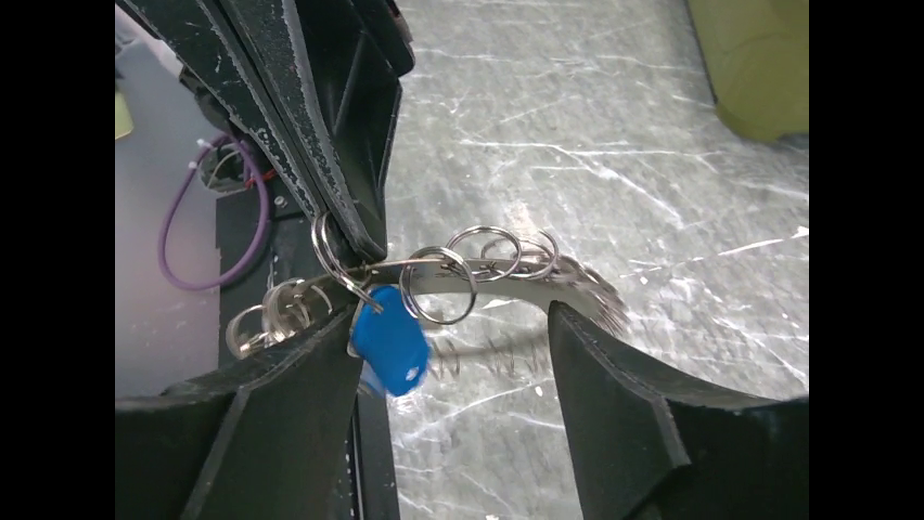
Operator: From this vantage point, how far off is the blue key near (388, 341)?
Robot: Seen from the camera, the blue key near (388, 341) lies at a depth of 4.9 inches.
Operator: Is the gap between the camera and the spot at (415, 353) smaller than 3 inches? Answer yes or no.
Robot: no
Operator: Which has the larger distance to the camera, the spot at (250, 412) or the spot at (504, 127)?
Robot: For the spot at (250, 412) versus the spot at (504, 127), the deeper object is the spot at (504, 127).
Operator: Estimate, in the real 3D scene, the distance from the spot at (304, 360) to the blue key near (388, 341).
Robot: The blue key near (388, 341) lies at a distance from the spot at (304, 360) of about 1.3 inches.
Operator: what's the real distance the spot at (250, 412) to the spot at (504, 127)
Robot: The distance from the spot at (250, 412) to the spot at (504, 127) is 17.9 inches.
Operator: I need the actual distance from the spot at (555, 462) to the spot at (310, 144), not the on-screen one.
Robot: The segment joining the spot at (555, 462) and the spot at (310, 144) has a length of 12.7 inches.
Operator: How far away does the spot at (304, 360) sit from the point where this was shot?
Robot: Along the camera's viewing axis, the spot at (304, 360) is 3.7 inches out.
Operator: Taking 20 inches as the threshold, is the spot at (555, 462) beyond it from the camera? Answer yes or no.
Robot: no
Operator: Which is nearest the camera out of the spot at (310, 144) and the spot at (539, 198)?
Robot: Between the spot at (310, 144) and the spot at (539, 198), the one more in the foreground is the spot at (310, 144).
